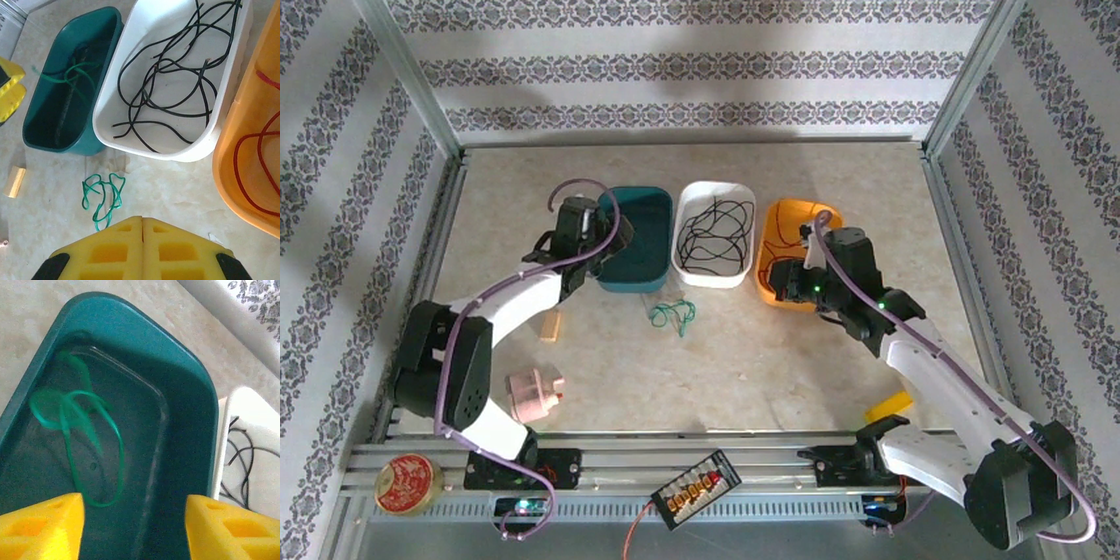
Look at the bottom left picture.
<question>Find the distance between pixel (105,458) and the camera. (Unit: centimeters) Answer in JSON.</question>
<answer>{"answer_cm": 21.3}</answer>
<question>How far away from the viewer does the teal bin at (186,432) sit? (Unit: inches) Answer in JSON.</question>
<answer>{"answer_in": 9.4}</answer>
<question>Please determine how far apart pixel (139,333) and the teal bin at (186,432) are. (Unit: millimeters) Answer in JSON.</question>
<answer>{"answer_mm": 108}</answer>
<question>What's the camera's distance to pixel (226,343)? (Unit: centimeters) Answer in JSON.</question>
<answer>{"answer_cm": 40.1}</answer>
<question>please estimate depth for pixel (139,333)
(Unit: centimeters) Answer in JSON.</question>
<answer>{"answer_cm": 20.6}</answer>
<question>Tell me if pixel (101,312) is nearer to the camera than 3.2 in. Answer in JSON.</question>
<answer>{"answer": false}</answer>
